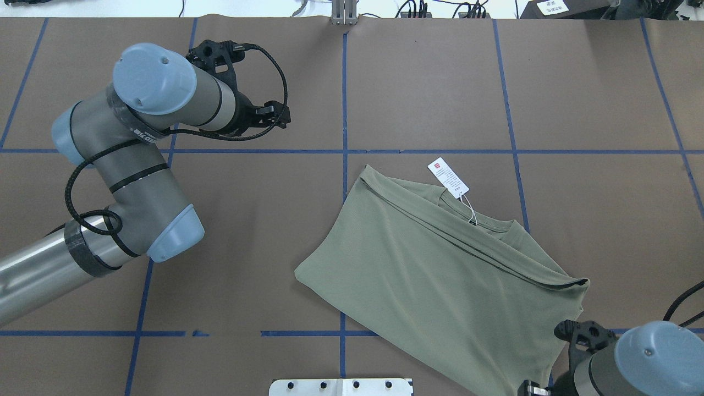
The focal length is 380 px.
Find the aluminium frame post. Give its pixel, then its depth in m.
(344, 12), 0.994 m
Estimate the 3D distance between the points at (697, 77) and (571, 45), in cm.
31.7
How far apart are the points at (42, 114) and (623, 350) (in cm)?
122.3
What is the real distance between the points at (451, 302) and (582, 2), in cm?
98.7
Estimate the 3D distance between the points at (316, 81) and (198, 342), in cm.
65.0
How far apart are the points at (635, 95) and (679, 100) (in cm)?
10.3
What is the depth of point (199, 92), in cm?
46.7
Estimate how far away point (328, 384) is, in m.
0.709
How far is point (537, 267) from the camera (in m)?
0.793
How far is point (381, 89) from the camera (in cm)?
96.6
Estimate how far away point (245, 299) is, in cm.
77.8
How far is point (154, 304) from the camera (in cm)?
76.9
